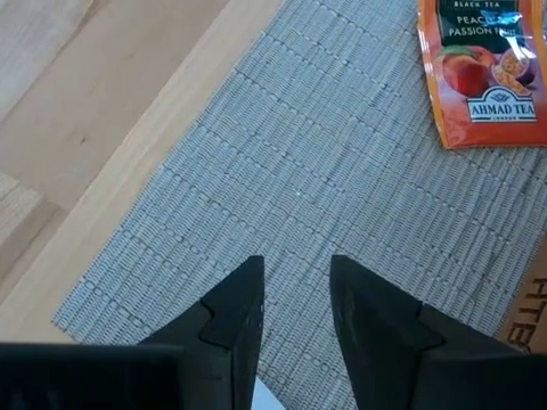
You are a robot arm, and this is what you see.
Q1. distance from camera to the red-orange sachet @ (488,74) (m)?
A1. 0.186 m

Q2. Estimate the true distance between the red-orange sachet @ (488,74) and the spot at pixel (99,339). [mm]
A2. 213 mm

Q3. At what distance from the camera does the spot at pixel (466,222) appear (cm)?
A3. 17.1 cm

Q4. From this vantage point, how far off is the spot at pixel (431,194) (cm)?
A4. 17.2 cm

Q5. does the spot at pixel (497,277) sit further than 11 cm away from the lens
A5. yes

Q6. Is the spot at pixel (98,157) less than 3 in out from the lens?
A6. no

